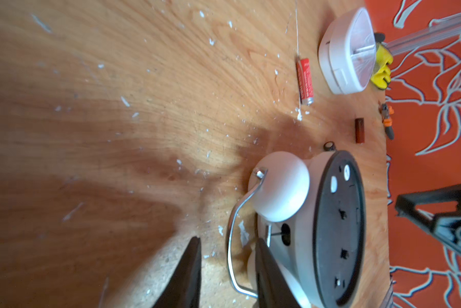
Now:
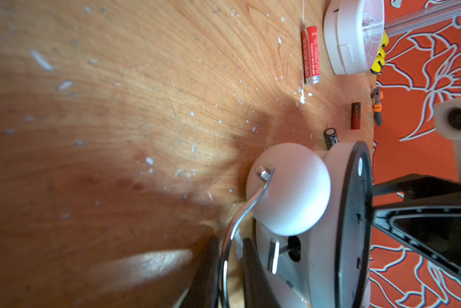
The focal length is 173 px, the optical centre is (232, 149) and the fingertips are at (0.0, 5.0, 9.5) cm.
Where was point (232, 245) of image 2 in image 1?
[236, 233]
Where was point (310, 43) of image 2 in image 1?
[303, 71]
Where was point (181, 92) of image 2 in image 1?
[200, 115]
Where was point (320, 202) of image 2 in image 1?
[300, 194]
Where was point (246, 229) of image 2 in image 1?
[250, 221]
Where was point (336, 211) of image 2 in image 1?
[314, 202]
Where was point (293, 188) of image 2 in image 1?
[279, 183]
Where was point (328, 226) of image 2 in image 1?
[308, 213]
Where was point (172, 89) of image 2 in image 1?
[194, 114]
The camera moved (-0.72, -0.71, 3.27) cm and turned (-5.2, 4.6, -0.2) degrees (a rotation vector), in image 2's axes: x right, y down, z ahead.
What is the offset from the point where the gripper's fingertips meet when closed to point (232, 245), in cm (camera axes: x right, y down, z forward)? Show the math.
Match in image 1: (236, 233)
Lens distortion: small
Without the rotation = (236, 233) rotated by (5.2, -4.6, 0.2) degrees = (222, 214)
Disparity in y = 214 - 245 = -31 px
Pixels from centre = 214 - 149 = 65 px
Depth = (focal length · move down - pixels from centre · move ahead) / disparity = (173 · (-0.71) - 65 · 3.27) / (-31) = (-122.83 - 212.55) / (-31) = -335.38 / (-31) = 10.8 cm
Right of the camera ≈ 0.0 cm
Down from the camera ≈ 5.6 cm
From the fingertips = (right, down, depth) - fingertips = (0.0, 5.6, 10.8) - (0.0, 5.0, 9.5) = (0.0, 0.6, 1.3) cm
Between the fingers? maybe
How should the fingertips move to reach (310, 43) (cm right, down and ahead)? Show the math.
Match in image 1: (303, 71)
Lens distortion: small
Without the rotation = (303, 71) rotated by (5.2, -4.6, 0.2) degrees = (290, 54)
Disparity in x = 290 - 310 = -20 px
Pixels from centre = 290 - 232 = 58 px
Depth = (focal length · move right - pixels from centre · move ahead) / disparity = (173 · (-0.72) - 58 · 3.27) / (-20) = (-124.56 - 189.66) / (-20) = -314.22 / (-20) = 15.7 cm
Right of the camera ≈ 7.1 cm
Down from the camera ≈ -9.0 cm
From the fingertips = (right, down, depth) - fingertips = (7.1, -9.0, 15.7) - (0.0, 5.0, 9.5) = (7.1, -14.0, 6.2) cm
Between the fingers? no
